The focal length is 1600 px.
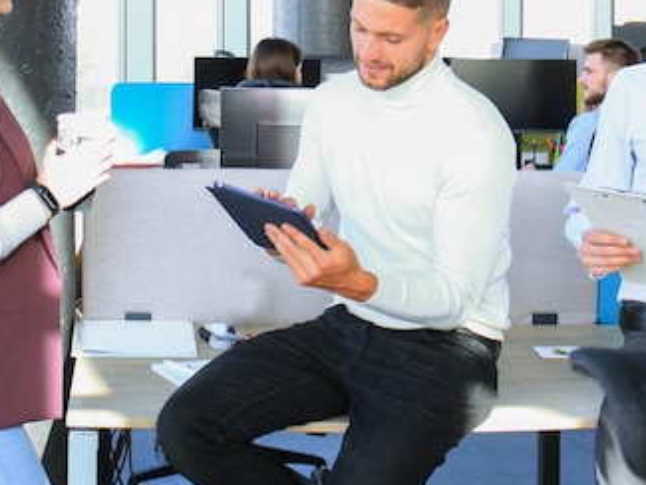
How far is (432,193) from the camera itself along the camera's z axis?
2.74 meters

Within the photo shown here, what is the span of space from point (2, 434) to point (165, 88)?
5.59 meters

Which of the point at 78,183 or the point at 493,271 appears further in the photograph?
the point at 493,271

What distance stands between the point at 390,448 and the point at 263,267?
3.44 feet

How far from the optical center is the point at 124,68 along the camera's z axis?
1233 centimetres

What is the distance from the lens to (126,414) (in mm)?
2768

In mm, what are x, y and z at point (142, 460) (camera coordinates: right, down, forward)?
(-561, 675, 4963)

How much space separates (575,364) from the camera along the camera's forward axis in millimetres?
1560

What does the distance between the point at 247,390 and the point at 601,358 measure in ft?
4.51

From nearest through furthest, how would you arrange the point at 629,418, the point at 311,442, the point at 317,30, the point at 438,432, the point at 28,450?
the point at 629,418
the point at 28,450
the point at 438,432
the point at 311,442
the point at 317,30

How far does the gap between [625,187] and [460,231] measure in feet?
1.32

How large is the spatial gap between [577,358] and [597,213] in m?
1.16

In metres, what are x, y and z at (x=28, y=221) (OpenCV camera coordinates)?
(-0.40, -0.03, 2.19)

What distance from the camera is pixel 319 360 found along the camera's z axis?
2833 millimetres

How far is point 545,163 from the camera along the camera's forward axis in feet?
22.9

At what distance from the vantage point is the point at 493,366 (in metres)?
2.81

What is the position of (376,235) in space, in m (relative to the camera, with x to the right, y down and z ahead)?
(0.09, -0.01, 2.79)

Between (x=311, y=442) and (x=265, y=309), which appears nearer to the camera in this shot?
(x=265, y=309)

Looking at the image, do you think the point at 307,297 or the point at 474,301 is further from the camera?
the point at 307,297

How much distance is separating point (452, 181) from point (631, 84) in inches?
16.4

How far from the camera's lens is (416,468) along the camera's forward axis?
104 inches

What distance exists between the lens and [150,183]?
3630 mm

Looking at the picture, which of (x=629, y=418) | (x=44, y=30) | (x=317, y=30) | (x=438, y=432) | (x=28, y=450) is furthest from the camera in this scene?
(x=317, y=30)
